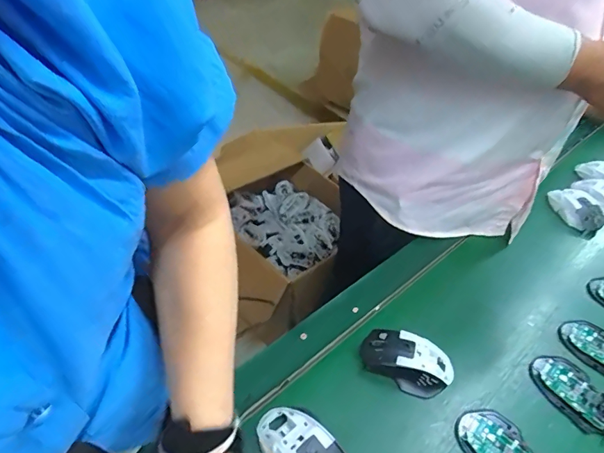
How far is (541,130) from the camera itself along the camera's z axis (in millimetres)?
593

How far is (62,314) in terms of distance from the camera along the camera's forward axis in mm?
213

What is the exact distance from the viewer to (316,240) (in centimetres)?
132.0

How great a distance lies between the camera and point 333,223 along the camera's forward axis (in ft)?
4.441

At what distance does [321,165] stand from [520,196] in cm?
129.4

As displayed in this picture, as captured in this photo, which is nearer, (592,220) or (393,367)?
(393,367)

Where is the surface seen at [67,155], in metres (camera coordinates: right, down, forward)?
(-0.101, -0.031, 0.192)

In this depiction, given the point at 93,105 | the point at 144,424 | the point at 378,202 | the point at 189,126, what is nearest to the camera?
the point at 93,105

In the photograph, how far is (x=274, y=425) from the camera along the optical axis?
0.482 meters

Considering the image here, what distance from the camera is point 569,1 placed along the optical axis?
0.545 m

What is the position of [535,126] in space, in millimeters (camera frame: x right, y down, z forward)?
(322, -137, 588)

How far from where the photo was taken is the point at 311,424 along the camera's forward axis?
0.466 meters

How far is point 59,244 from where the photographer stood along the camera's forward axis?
0.199 meters

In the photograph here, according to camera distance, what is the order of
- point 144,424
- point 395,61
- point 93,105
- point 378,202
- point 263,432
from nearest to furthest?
point 93,105, point 144,424, point 263,432, point 395,61, point 378,202

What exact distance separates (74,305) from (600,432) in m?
0.598

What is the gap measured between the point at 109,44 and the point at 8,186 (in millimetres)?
69

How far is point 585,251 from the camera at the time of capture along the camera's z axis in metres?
0.756

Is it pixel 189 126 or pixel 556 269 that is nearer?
pixel 189 126

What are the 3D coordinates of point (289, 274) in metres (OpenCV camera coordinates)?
(-0.035, 0.141, 1.275)

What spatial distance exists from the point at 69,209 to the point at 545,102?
566 mm

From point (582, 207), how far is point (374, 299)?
1.564 feet

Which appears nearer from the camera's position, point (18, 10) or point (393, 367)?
point (18, 10)
